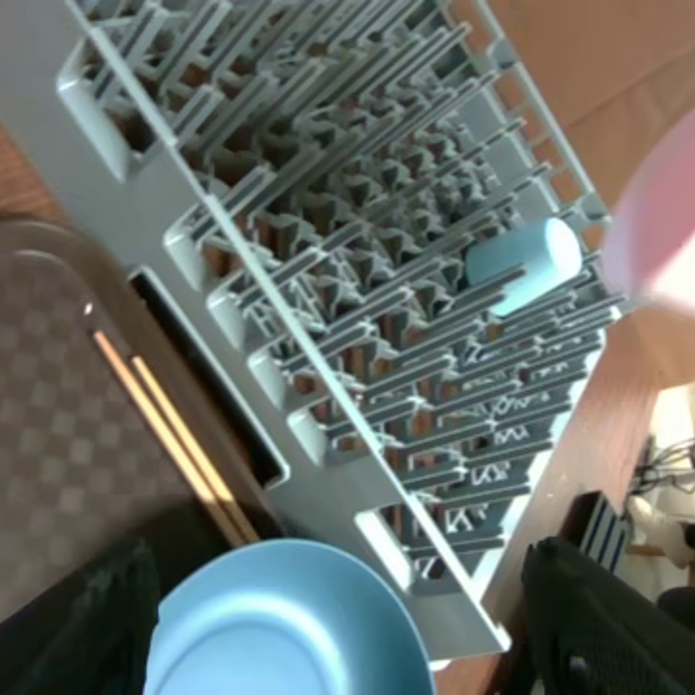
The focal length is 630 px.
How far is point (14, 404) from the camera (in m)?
0.31
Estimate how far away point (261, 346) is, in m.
0.34
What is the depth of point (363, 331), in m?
0.37
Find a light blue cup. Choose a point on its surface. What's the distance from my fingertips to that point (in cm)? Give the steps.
Where the fingertips would meet: pixel (340, 570), depth ~ 9.5 cm
Light blue cup: pixel (541, 244), depth ~ 54.0 cm
Forward = object depth - fingertip depth = 54.0 - 9.5 = 44.5 cm
Right of the fingertips ~ 16.9 cm
Down from the fingertips ~ -12.4 cm
Total distance = sqrt(forward**2 + right**2 + down**2) = sqrt(44.5**2 + 16.9**2 + (-12.4)**2) = 49.2 cm
